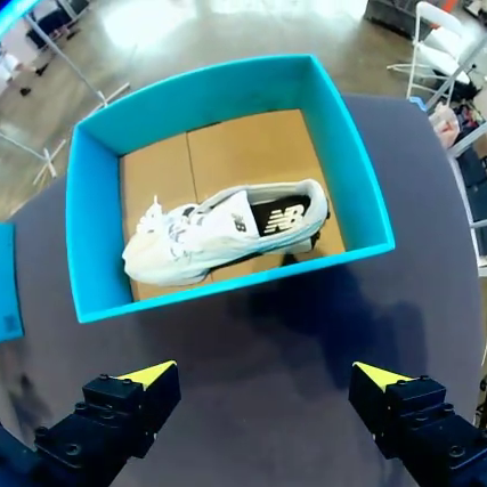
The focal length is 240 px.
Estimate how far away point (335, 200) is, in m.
0.338
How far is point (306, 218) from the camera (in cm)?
25.8
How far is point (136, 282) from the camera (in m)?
0.355
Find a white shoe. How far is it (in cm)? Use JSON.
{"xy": [222, 233], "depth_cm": 25.4}
